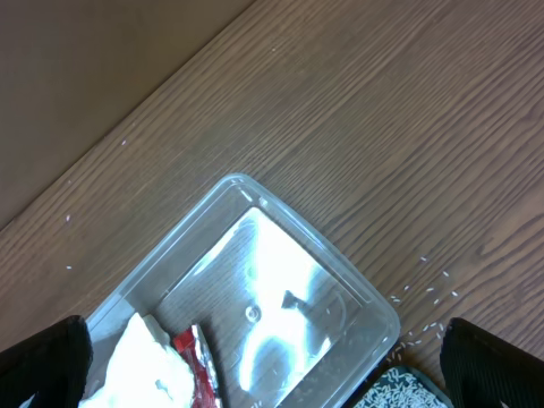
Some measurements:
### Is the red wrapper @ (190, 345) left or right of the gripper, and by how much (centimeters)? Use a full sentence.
With respect to the gripper tips, the lateral displacement of the red wrapper @ (190, 345) is 7.2 centimeters left.

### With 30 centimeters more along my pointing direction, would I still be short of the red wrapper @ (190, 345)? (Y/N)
N

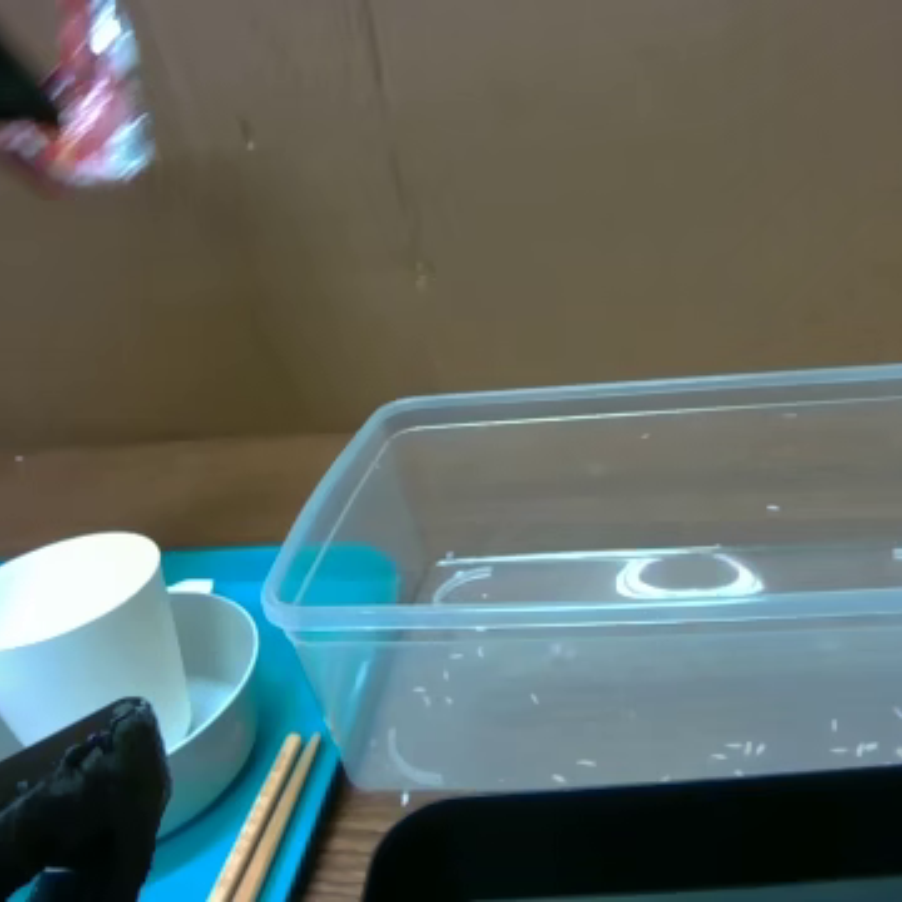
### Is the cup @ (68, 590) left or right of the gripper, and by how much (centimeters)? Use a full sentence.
With respect to the gripper tips, the lateral displacement of the cup @ (68, 590) is 19.8 centimeters left.

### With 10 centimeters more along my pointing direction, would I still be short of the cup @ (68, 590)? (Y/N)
Y

